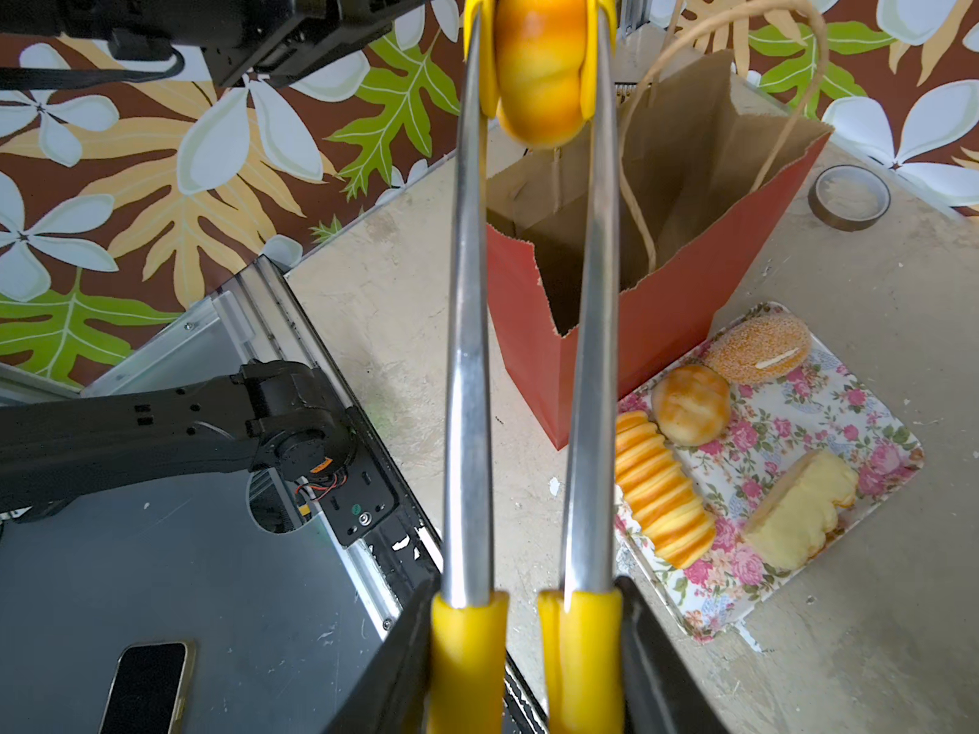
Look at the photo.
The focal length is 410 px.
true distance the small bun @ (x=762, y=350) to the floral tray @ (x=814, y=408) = 9.2 centimetres
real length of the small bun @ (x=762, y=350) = 9.9 centimetres
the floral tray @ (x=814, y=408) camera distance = 44.1 centimetres
